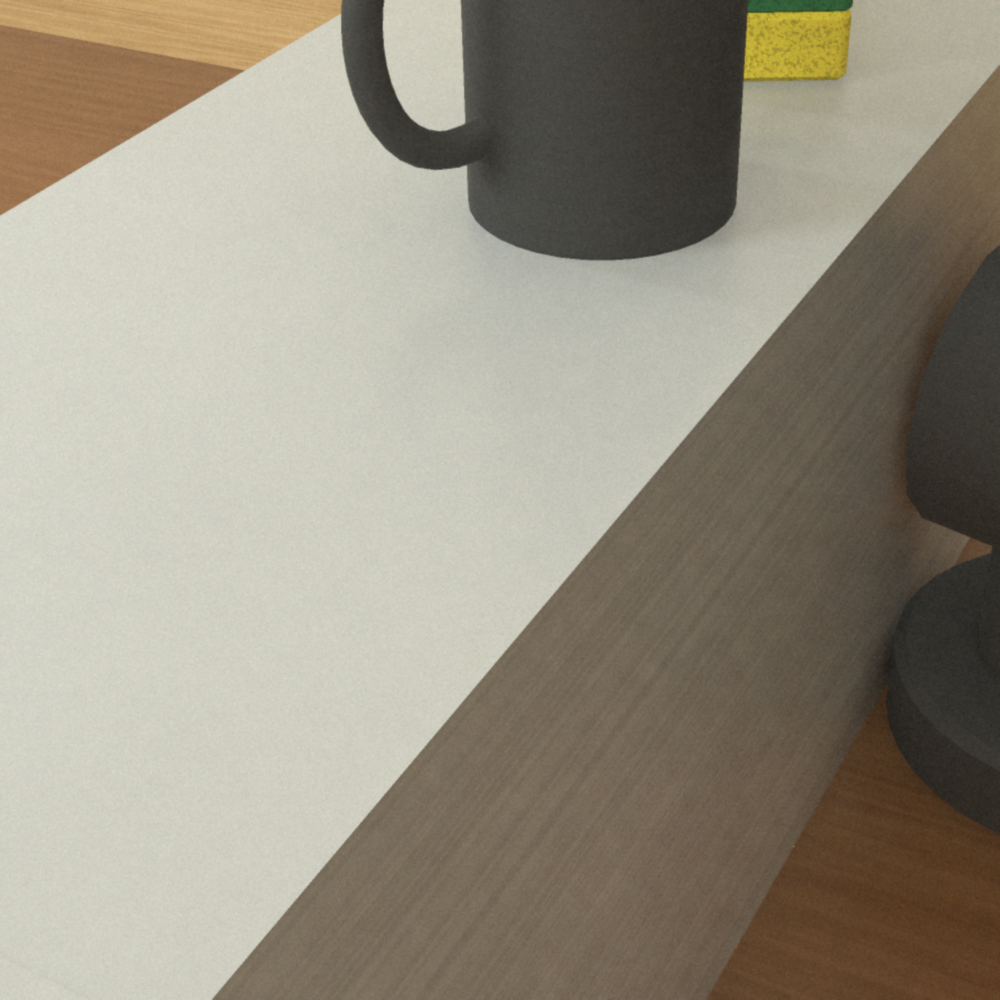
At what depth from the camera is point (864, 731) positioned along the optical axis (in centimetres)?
64.3

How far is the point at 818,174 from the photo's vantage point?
493 millimetres

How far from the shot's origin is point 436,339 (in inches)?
16.72

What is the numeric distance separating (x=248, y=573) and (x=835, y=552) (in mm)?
239

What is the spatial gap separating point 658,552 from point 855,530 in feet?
0.578

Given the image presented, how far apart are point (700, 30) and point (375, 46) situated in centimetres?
7.8

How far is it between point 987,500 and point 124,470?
0.291 metres

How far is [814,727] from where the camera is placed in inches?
22.72

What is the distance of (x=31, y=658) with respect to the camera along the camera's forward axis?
333 mm

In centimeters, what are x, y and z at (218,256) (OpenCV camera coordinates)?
(-7.3, -6.3, 46.2)

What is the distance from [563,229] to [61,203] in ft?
0.466

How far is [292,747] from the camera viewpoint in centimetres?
31.2

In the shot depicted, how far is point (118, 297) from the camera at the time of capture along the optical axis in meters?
0.445

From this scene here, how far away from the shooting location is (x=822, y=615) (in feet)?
1.788

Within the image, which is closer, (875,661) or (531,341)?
(531,341)

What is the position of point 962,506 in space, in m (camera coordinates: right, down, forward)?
(0.147, 0.002, 0.566)

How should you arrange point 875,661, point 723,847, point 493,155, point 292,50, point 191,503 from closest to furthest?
point 191,503, point 493,155, point 723,847, point 292,50, point 875,661

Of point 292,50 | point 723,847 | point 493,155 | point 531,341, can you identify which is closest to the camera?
point 531,341

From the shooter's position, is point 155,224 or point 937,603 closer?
point 155,224

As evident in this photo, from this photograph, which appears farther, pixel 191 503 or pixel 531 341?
pixel 531 341

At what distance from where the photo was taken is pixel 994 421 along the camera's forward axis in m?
0.542

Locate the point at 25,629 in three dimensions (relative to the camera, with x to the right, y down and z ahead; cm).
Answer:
(-9.1, 2.5, 34.0)

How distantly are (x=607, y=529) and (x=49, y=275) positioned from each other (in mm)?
178
